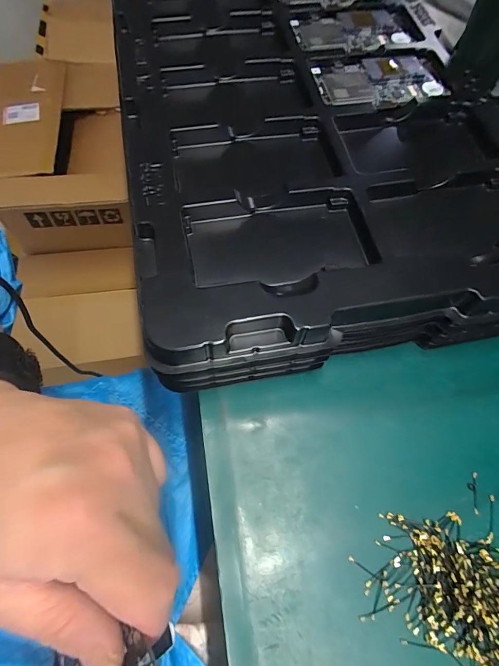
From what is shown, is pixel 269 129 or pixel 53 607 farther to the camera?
pixel 269 129

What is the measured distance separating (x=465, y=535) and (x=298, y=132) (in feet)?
1.10

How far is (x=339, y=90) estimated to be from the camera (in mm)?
330

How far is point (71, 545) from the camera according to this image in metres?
0.10

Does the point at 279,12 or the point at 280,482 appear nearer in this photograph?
the point at 280,482

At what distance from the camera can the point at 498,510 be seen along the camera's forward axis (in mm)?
240

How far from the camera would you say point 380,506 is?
0.24 meters

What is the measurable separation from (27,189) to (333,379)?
2.524ft

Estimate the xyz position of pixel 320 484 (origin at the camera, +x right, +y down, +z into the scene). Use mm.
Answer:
(49, 104, 241)

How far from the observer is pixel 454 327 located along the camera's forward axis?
0.27m

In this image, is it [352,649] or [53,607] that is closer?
[53,607]

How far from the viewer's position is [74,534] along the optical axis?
10.0cm

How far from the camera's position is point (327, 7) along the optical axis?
0.39 metres

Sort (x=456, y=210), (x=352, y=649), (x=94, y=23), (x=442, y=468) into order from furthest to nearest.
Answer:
(x=94, y=23), (x=456, y=210), (x=442, y=468), (x=352, y=649)

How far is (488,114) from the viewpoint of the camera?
32.3 centimetres

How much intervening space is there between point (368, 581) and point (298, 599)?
4.6 centimetres

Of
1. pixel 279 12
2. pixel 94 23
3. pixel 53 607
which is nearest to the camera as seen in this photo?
pixel 53 607

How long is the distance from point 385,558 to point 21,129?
1.01m

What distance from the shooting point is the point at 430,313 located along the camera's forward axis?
25.1 centimetres

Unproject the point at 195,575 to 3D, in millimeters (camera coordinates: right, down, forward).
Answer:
(-53, 238, 344)

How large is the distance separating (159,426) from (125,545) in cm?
35.4

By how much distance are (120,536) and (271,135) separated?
0.32 m

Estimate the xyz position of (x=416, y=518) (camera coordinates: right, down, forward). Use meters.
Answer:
(0.111, 0.123, 0.233)
